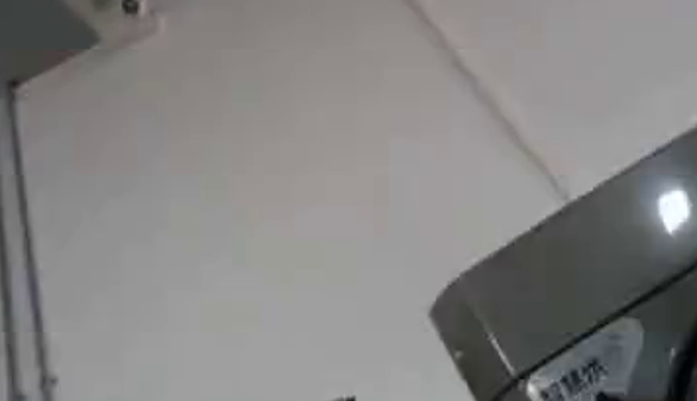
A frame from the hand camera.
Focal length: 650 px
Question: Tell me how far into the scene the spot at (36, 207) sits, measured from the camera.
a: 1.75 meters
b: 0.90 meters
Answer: a

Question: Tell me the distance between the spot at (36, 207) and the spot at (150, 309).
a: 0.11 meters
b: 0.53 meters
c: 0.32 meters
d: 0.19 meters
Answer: b

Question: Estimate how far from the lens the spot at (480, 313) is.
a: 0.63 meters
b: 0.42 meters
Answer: a

